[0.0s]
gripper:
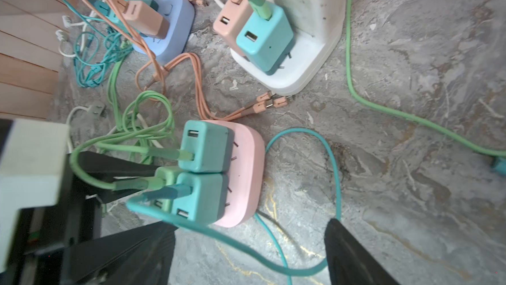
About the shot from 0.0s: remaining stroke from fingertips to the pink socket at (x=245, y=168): 3.3 inches.
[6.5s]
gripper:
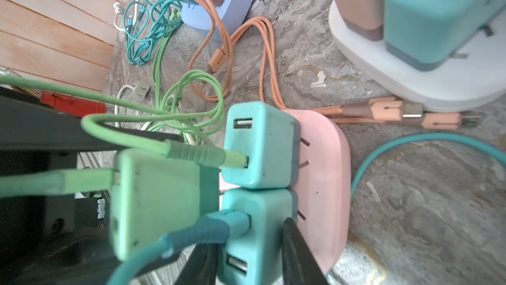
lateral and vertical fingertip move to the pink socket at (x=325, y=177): Right 1.9 inches and up 0.5 inches.
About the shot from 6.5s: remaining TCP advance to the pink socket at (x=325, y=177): 0.9 inches.
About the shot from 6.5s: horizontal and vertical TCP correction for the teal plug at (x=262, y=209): Right 0.3 inches and up 0.7 inches.
